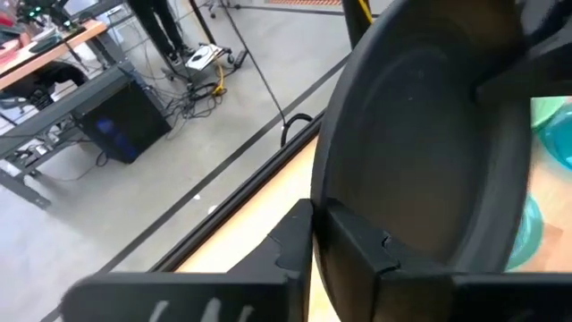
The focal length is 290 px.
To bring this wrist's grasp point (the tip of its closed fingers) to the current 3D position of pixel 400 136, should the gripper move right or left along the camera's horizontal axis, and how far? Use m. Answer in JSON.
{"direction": "right", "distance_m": 0.040}

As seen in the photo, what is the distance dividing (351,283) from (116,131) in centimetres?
267.8

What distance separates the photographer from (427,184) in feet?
0.462

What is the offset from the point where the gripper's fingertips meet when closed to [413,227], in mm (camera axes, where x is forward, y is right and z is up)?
(28, 50, -11)

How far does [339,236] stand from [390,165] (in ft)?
0.195

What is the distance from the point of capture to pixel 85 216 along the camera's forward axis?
219.4 cm

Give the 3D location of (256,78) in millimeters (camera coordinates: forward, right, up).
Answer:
(2897, -324, 859)

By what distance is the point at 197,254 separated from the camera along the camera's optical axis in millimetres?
433

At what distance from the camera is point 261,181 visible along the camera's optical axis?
0.480 metres

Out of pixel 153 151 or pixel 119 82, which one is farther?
pixel 153 151

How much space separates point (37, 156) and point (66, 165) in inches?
12.86

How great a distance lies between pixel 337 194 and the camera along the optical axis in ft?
0.378

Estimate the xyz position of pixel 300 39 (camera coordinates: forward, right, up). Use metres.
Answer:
(3.236, 0.138, 1.394)

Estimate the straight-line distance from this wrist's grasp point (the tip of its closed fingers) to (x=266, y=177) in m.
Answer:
0.378

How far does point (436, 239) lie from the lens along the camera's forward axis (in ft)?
0.474

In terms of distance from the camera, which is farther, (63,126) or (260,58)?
(260,58)

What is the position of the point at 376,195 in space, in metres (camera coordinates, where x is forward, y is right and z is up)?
(0.129, 0.039, -0.014)

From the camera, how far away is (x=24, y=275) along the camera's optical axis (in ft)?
6.420

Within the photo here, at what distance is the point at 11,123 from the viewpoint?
2.322 metres

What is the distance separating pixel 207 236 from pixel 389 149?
378 mm

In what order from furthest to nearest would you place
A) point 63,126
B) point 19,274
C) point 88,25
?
point 63,126, point 88,25, point 19,274

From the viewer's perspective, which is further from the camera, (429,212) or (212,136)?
(212,136)

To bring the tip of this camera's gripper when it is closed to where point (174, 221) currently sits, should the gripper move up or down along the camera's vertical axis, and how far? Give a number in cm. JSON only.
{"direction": "down", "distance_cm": 35.1}

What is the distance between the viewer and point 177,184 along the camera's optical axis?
6.984 feet

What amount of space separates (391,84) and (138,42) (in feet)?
12.572

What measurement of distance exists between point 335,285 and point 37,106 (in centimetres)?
317.9

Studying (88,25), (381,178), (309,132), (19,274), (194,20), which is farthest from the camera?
(194,20)
